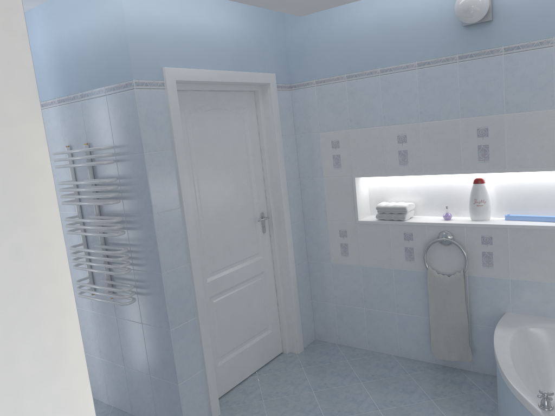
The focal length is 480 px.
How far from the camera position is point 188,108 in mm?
2952

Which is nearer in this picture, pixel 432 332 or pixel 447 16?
pixel 447 16

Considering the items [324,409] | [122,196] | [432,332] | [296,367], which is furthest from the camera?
[296,367]

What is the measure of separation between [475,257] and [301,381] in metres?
1.43

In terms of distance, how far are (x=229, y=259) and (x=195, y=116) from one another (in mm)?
981

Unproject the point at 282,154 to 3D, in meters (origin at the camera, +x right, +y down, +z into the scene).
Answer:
(0.04, -0.40, 3.52)

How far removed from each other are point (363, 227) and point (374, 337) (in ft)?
2.77

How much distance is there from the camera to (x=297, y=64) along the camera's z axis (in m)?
3.56

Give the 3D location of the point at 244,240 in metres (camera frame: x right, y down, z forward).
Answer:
(-0.23, 0.23, 3.39)

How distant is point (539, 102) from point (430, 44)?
723mm

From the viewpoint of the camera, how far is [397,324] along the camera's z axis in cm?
347

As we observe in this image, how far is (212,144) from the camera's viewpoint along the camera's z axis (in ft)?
10.3

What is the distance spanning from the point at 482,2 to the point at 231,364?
2692mm

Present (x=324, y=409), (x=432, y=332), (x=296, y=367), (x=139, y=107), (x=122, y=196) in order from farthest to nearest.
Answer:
(x=296, y=367) → (x=432, y=332) → (x=324, y=409) → (x=122, y=196) → (x=139, y=107)

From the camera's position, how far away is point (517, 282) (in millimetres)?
2926

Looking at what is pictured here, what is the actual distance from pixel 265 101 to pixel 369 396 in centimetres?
211

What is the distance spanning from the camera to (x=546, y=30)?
2.60m

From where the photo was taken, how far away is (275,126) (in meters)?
3.45

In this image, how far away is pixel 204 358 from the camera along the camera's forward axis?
9.53ft

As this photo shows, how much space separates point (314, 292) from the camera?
386cm

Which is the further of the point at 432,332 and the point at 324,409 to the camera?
the point at 432,332

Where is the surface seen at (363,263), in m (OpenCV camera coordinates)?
(0.63, 0.41, 3.54)

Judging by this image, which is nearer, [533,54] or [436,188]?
[533,54]
